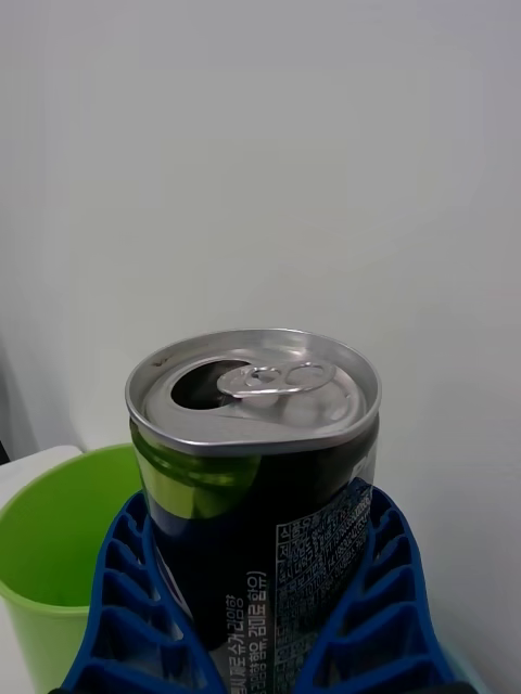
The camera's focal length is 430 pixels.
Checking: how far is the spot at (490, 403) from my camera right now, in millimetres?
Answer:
Around 174 millimetres.
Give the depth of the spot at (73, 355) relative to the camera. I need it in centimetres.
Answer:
Its depth is about 62.5 centimetres.
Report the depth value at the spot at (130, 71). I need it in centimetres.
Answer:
Somewhere near 31.9 centimetres.
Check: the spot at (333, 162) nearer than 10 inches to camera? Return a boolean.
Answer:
true
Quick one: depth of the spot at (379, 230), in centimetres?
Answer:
19.4 centimetres or so.
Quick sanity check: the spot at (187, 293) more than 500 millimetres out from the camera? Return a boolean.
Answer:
false
